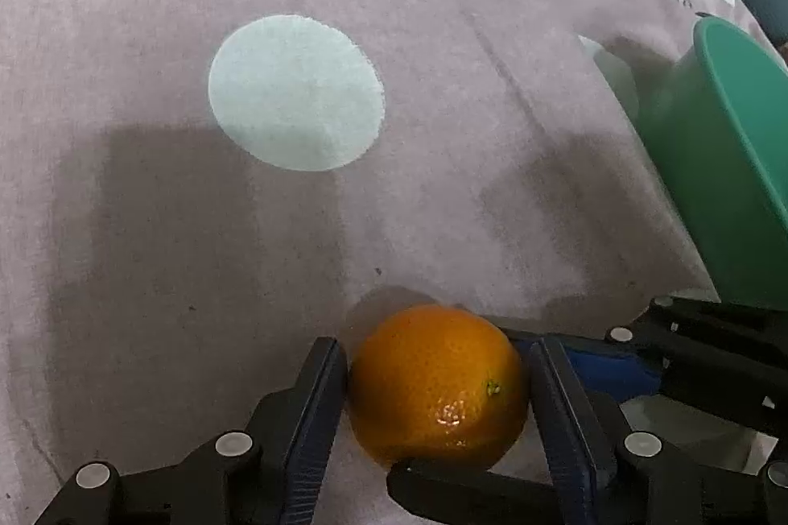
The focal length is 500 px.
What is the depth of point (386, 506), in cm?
12.1
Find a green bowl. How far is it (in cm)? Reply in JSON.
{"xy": [757, 178], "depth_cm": 15.6}
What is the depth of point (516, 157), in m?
0.19
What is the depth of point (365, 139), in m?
0.18
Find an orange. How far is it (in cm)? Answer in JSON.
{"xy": [435, 382], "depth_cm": 10.3}
